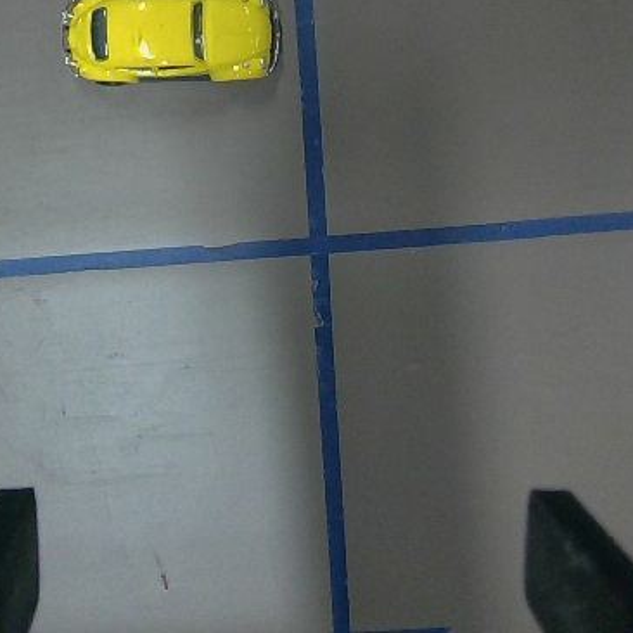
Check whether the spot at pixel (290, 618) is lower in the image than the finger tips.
Yes.
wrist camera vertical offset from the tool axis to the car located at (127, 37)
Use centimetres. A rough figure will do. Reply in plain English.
Measured in the wrist cam image, the car located at (127, 37)'s vertical distance from the end effector's aim line is 12 centimeters up.
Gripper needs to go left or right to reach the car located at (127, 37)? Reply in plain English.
Relative to the end effector, the car located at (127, 37) falls on the left.
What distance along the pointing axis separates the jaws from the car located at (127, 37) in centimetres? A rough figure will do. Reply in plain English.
Measured along the approach axis, the fingertips are short of the car located at (127, 37) by 26 centimeters.
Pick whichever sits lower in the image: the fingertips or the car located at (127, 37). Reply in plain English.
The fingertips are lower in the image.
